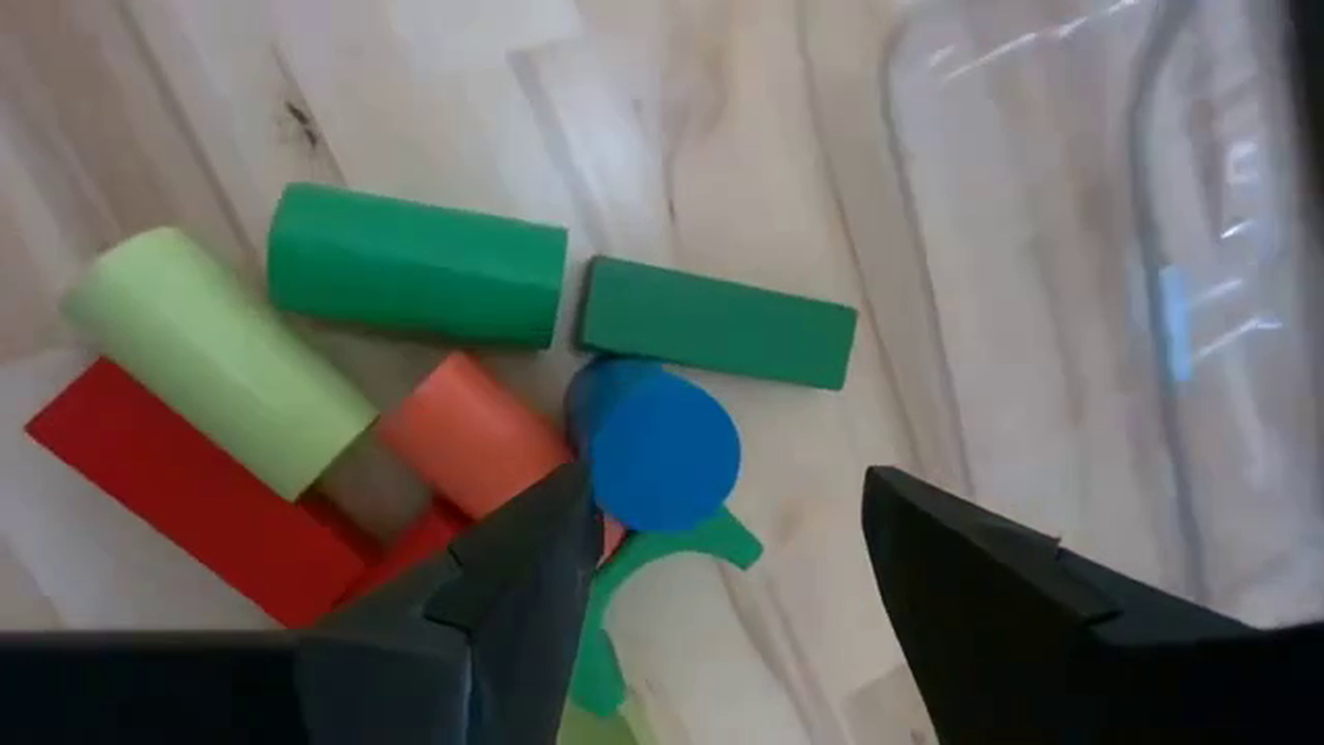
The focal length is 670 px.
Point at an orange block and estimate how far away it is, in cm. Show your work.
Location: (474, 431)
Edge pixels: (431, 488), (514, 396)
Apparent span = √((514 - 431)² + (488 - 396)²) = 124 px
Physical span ≈ 2.9 cm
Distance = focal length · physical span / apparent span = 670 · 2.9 / 124 = 15.7 cm
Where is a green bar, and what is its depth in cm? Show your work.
Location: (716, 321)
Edge pixels: (582, 300), (851, 347)
Apparent span = √((851 - 582)² + (347 - 300)²) = 273 px
Physical span ≈ 7.5 cm
Distance = focal length · physical span / apparent span = 670 · 7.5 / 273 = 18.4 cm
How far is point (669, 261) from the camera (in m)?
0.19
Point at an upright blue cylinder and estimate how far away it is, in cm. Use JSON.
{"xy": [656, 443], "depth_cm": 12.8}
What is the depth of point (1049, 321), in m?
0.22
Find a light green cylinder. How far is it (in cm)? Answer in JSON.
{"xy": [218, 361], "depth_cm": 13.9}
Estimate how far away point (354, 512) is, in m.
0.17
